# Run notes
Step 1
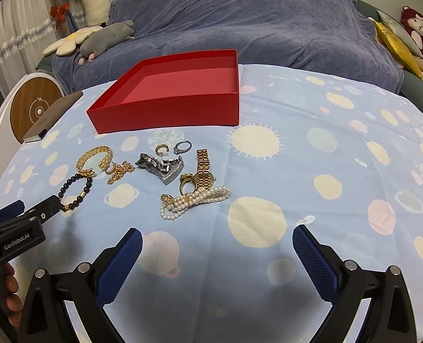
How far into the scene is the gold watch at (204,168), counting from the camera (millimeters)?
191 millimetres

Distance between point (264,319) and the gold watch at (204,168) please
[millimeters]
153 millimetres

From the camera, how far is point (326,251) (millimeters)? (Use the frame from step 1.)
73 millimetres

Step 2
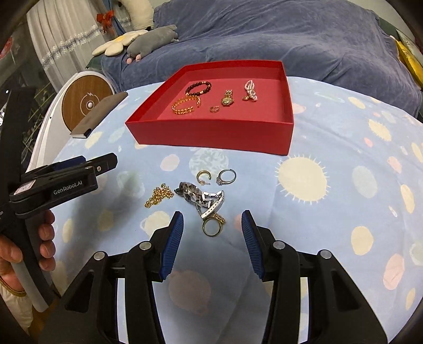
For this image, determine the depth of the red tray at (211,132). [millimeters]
193 millimetres

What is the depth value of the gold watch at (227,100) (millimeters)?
274 millimetres

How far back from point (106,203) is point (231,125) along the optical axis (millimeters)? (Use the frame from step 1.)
62 millimetres

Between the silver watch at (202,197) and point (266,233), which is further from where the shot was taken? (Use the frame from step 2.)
the silver watch at (202,197)

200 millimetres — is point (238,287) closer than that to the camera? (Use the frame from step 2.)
yes

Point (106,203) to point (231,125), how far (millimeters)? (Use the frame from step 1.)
186 millimetres

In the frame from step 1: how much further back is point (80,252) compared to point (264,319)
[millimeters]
45 millimetres

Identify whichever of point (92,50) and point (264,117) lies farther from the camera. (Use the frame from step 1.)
point (92,50)

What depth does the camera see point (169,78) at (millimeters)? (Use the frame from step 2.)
304 millimetres

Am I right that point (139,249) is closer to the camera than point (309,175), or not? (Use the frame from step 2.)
yes

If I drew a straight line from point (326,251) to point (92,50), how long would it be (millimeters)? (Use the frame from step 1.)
1366 millimetres

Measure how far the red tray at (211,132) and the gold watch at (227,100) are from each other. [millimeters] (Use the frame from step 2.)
118 millimetres

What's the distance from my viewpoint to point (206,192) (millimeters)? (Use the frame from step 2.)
181 millimetres

